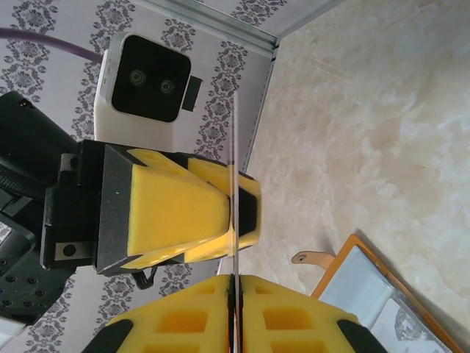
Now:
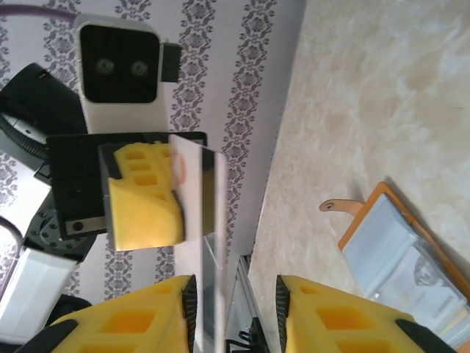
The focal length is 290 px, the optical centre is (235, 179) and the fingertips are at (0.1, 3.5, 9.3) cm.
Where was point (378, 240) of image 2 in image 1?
[354, 293]
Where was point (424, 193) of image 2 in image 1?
[396, 245]
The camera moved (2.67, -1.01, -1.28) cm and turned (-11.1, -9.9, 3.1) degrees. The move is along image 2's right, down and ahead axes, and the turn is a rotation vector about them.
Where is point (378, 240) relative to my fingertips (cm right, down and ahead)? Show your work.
Same point in image 1: (354, 293)
Lens distortion: small
Corrected for the turn = (354, 293) rotated by (11.1, 9.9, -3.1) degrees = (414, 231)
Shift in x = 414 - 378 = 36 px
Pixels from centre = 414 - 235 = 179 px
Depth = (focal length * move right - pixels from centre * move ahead) / shift = (290 * 2.67 - 179 * (-1.28)) / 36 = (774.3 - (-229.12)) / 36 = 1003.42 / 36 = 27.9 cm
Right of the camera ≈ 13.9 cm
Down from the camera ≈ 5.9 cm
From the fingertips = (right, down, depth) - fingertips = (13.9, 5.9, 27.9) - (0.1, 3.5, 9.3) = (13.8, 2.4, 18.6) cm
Is that point where the fingertips would close? no
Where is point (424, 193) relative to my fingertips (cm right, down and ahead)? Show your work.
Same point in image 1: (396, 245)
Lens distortion: small
Corrected for the turn = (396, 245) rotated by (11.1, 9.9, -3.1) degrees = (467, 181)
Shift in x = 467 - 424 = 43 px
Pixels from centre = 467 - 235 = 232 px
Depth = (focal length * move right - pixels from centre * move ahead) / shift = (290 * 2.67 - 232 * (-1.28)) / 43 = (774.3 - (-296.96)) / 43 = 1071.26 / 43 = 24.9 cm
Right of the camera ≈ 16.5 cm
Down from the camera ≈ 1.2 cm
From the fingertips = (right, down, depth) - fingertips = (16.5, 1.2, 24.9) - (0.1, 3.5, 9.3) = (16.4, -2.3, 15.6) cm
Is that point where the fingertips would close? no
